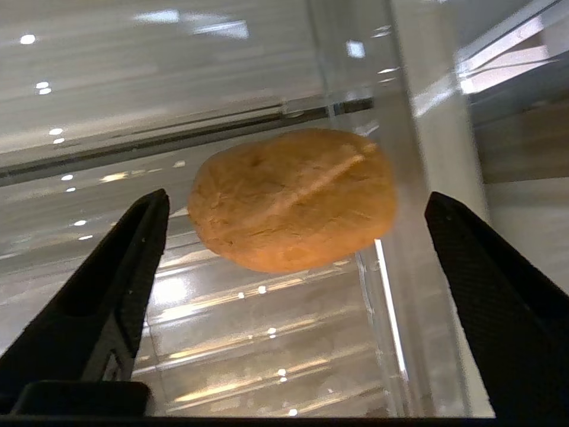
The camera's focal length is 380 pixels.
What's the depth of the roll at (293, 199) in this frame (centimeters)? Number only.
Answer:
13.6
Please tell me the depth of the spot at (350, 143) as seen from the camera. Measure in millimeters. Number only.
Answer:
142
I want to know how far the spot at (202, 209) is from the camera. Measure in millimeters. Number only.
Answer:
146
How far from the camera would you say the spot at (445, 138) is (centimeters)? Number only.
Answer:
16.0
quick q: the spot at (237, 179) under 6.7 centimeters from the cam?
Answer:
no
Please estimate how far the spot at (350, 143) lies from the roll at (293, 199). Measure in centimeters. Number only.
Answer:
3.0
